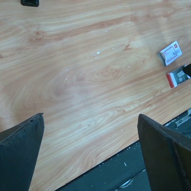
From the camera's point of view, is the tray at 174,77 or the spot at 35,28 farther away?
tray at 174,77
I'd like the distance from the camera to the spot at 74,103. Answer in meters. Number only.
0.335
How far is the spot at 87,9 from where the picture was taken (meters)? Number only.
0.361
